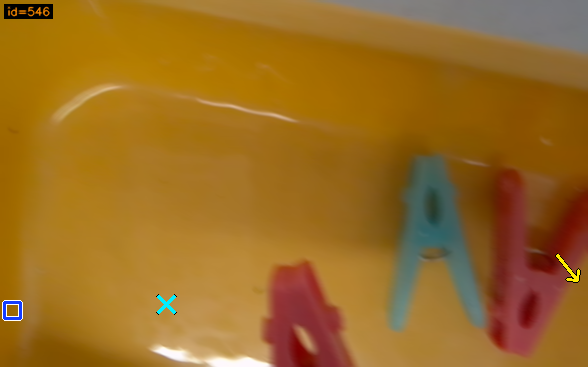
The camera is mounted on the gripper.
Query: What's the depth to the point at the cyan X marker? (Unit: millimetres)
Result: 149 mm.
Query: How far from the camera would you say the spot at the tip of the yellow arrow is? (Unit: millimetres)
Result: 134 mm.
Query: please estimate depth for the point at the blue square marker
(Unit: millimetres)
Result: 148 mm.
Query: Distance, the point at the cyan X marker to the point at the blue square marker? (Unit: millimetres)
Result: 60 mm.
